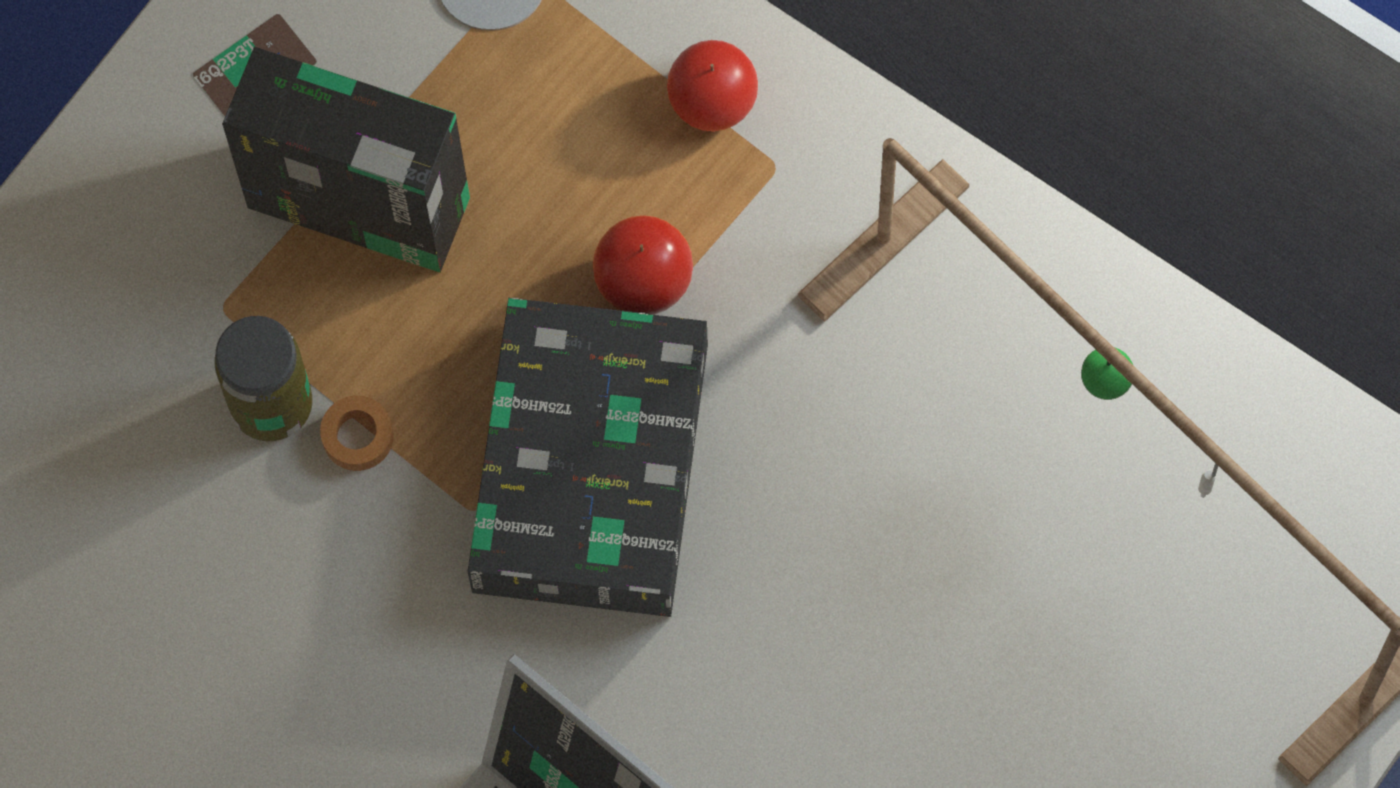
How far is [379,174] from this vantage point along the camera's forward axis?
3613 millimetres

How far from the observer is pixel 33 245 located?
3799 mm

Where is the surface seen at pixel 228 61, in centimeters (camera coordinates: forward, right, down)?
(384.4, -37.6, -26.5)

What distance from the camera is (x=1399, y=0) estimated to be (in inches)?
178.27

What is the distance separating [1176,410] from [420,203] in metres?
0.593

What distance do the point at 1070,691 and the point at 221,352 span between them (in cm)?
69.4

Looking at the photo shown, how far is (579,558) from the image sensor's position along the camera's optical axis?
11.974 ft

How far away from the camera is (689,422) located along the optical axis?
3.681m

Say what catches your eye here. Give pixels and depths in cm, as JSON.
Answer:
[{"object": "ball", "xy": [1103, 377], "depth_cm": 355.3}, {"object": "box", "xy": [588, 457], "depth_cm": 367.4}]

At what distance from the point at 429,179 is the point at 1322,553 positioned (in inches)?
28.36

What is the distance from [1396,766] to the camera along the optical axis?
14.118ft

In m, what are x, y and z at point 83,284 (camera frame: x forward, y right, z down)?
(3.789, -0.484, -0.086)

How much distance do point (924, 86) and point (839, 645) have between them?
0.818 meters

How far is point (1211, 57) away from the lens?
152.54 inches

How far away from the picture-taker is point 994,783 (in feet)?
11.994
